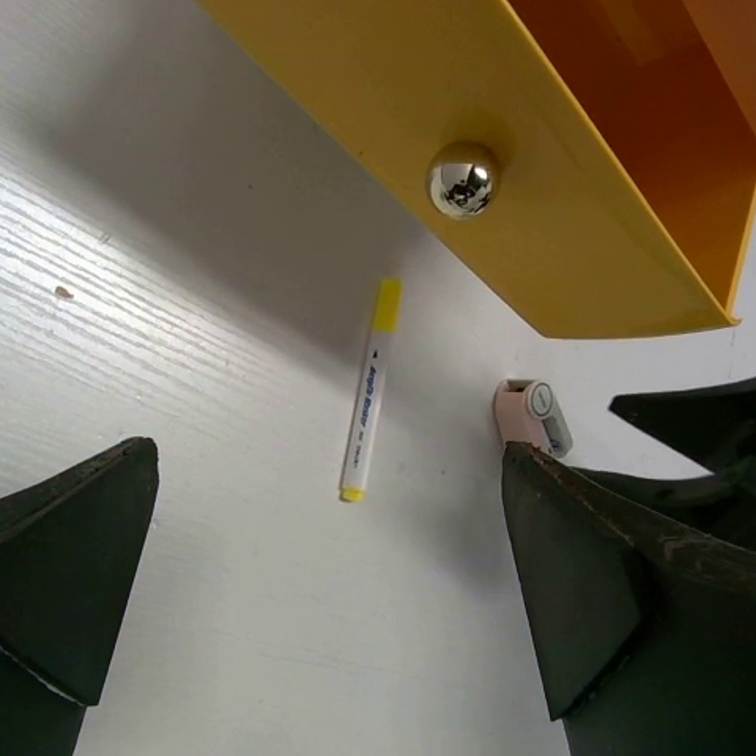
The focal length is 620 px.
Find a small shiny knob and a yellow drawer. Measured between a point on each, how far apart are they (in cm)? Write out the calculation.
Small shiny knob: at (463, 174), depth ≈ 18.4 cm
Yellow drawer: at (610, 235), depth ≈ 19.7 cm
Difference in the image plane ≈ 5.2 cm
Depth difference = 19.7 - 18.4 = 1.3 cm
Straight-line distance = sqrt(difference in the image plane^2 + depth difference^2) = sqrt(5.2^2 + 1.3^2) = 5.4 cm
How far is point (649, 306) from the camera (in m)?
0.223
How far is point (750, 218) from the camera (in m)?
0.234
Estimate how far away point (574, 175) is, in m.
0.180
